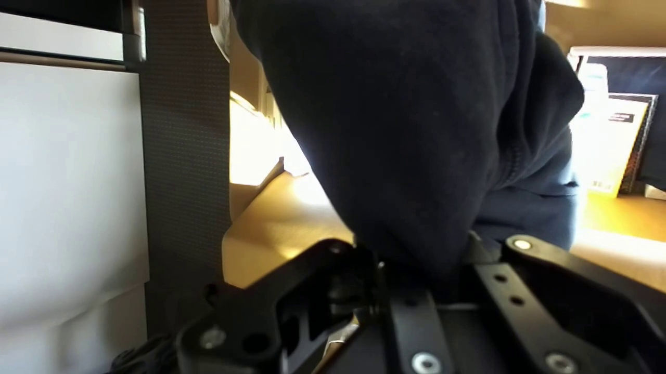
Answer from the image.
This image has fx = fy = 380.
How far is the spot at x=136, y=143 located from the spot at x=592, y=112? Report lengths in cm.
209.8 cm
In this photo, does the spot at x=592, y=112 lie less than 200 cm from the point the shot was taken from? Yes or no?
Yes
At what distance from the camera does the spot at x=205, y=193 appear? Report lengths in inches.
79.2 in
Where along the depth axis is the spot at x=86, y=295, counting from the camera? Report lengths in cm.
205.3 cm
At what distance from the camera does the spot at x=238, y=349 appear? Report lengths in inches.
3.3 in
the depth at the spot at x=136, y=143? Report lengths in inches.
82.8 in
